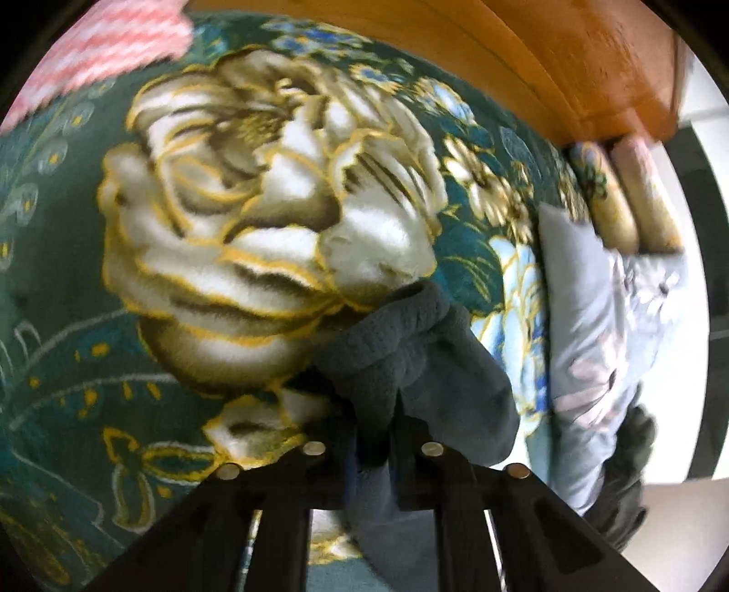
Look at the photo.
Looking through the camera, the grey flowered pillow located at x=587, y=318 is about 224 mm away.
Looking through the camera, the point at x=359, y=502 is about 107 mm away.
Looking through the camera, the point at x=326, y=285 is about 127 mm away.
Looking through the camera, the point at x=548, y=220 is about 249 mm away.
Looking through the camera, the point at x=305, y=168 is about 125 mm away.
